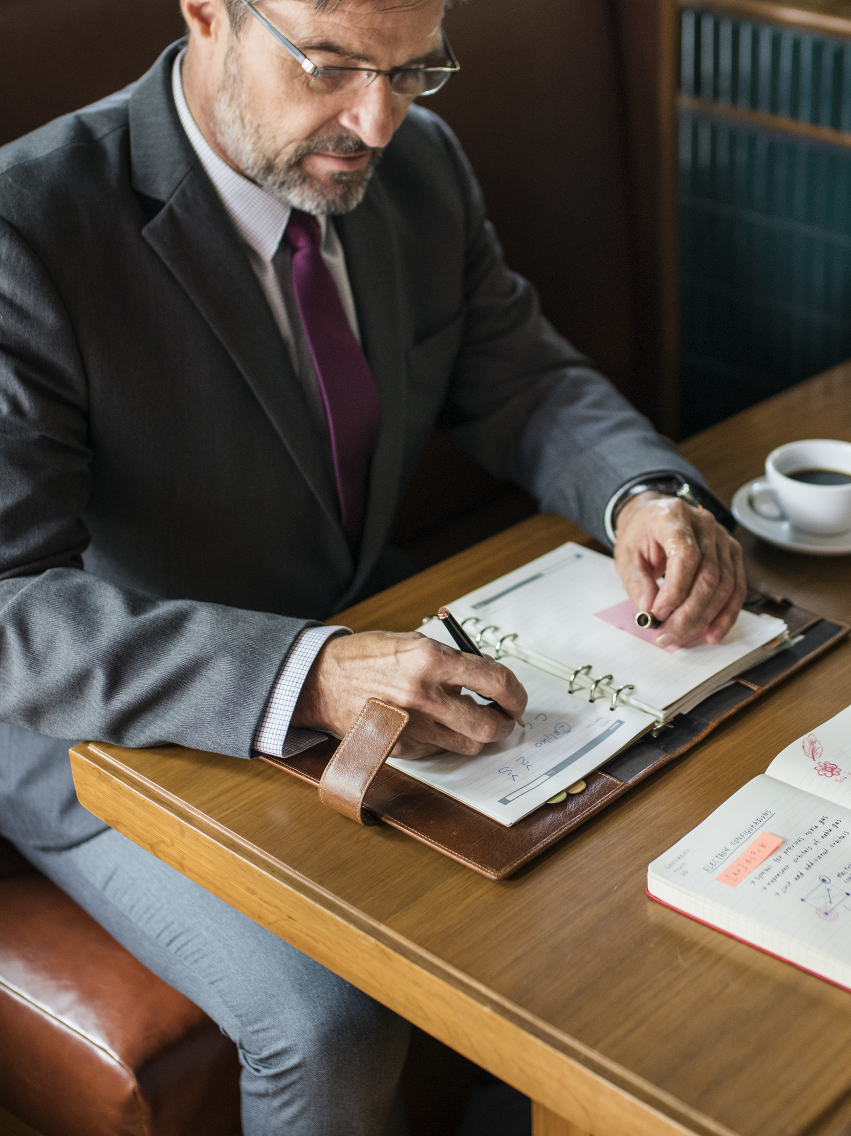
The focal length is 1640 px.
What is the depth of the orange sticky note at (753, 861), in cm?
115.8
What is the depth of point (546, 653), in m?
1.376
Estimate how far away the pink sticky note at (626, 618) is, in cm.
146.9
